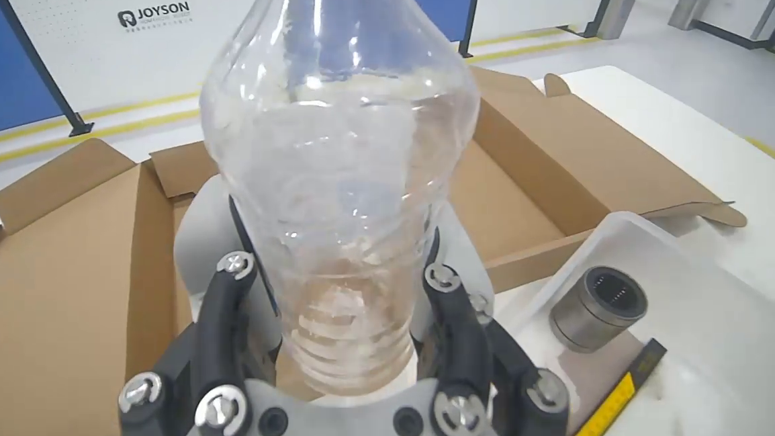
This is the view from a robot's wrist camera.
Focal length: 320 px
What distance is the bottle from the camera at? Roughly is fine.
72 mm
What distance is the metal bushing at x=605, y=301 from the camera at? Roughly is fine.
257 mm
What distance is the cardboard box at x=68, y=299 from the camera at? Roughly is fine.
288 mm
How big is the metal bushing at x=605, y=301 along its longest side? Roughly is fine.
82 mm
